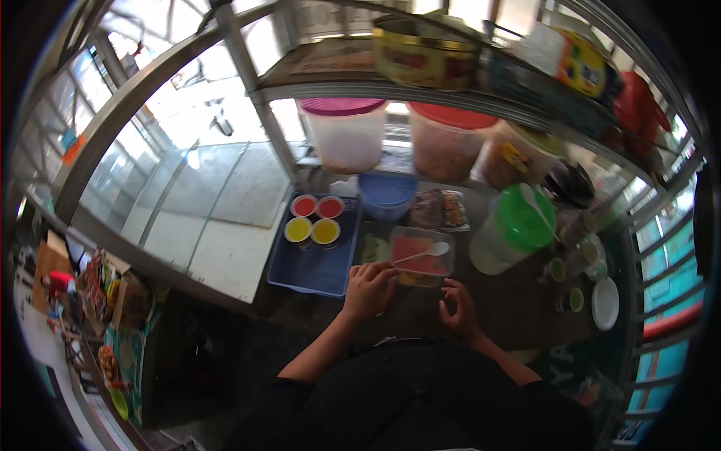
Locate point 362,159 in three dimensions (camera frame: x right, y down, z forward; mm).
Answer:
(3, -162, 584)

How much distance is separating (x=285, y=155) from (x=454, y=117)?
0.40 m

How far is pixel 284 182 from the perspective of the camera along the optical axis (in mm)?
689

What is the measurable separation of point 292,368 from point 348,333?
0.14 m

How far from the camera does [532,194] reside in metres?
0.42

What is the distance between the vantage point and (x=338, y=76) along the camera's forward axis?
1.134 feet

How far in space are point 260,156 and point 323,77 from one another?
0.54m

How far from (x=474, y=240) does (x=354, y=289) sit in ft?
1.40

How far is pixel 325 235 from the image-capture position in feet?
2.03

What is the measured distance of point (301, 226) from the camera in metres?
0.62

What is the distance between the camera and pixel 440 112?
0.39 m

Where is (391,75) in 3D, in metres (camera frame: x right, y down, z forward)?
(0.049, -0.233, 0.311)

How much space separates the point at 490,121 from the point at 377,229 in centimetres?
47.0

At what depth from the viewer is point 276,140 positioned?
481 millimetres

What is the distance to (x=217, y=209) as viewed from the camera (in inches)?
26.17

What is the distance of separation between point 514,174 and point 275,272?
0.69 metres

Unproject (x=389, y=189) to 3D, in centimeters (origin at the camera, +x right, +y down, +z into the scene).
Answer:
(7.2, -8.1, 57.9)

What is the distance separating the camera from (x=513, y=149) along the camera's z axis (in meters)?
0.42
